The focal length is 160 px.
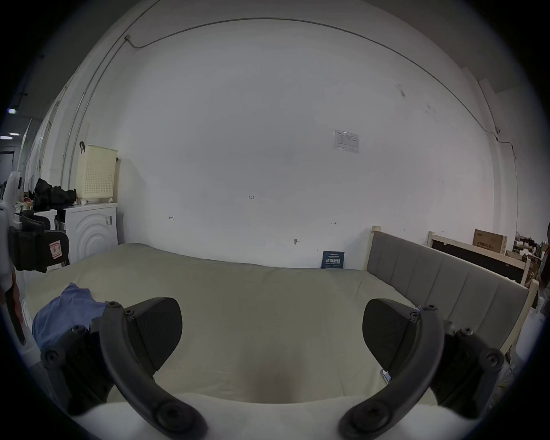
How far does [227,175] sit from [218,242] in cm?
48.6

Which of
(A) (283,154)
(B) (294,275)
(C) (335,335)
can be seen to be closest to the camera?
(C) (335,335)

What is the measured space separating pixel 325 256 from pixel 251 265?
55.4 centimetres

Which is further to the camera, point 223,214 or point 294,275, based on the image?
point 223,214

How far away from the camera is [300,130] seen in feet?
3.497

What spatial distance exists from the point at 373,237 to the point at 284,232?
2.229 feet

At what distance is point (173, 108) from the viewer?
0.997 meters

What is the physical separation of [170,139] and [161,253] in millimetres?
906

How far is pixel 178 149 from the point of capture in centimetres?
105.4

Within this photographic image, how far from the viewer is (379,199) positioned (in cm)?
113.7

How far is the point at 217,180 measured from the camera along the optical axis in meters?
1.094

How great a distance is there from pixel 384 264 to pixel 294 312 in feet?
2.246

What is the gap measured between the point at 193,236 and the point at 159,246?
1.200 ft

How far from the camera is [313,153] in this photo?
1090 mm

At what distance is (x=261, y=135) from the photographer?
3.489 ft

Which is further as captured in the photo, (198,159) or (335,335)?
(198,159)

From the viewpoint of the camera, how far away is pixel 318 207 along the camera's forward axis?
1135 mm

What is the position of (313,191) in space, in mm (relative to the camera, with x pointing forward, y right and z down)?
(1122, 272, -205)

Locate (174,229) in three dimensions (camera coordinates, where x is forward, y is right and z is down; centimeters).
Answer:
(112.5, -79.6, 7.4)

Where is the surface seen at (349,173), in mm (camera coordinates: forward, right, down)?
(1112, 558, -353)

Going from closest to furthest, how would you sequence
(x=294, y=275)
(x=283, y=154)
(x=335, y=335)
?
1. (x=335, y=335)
2. (x=294, y=275)
3. (x=283, y=154)

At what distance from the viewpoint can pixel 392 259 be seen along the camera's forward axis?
0.807m

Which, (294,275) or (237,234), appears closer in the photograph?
(294,275)
